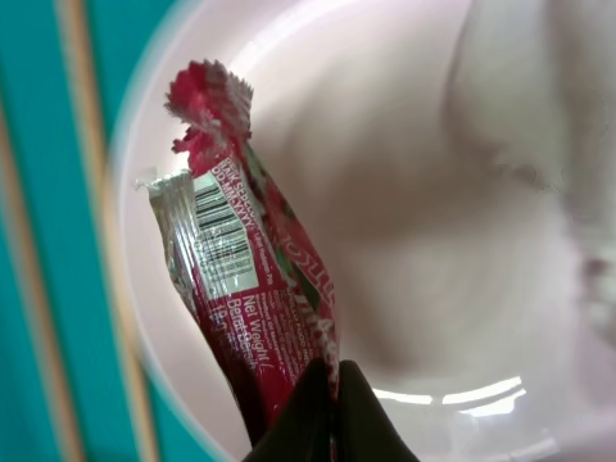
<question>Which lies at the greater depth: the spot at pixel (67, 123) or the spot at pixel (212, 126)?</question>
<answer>spot at pixel (67, 123)</answer>
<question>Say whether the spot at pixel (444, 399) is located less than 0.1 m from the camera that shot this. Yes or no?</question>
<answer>no</answer>
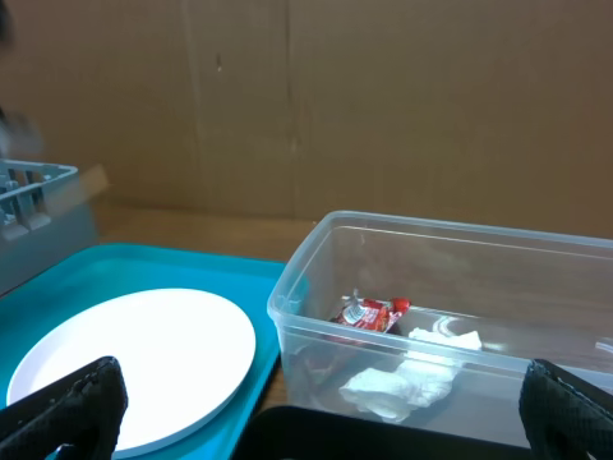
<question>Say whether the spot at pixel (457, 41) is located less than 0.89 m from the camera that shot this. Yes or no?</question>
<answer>yes</answer>
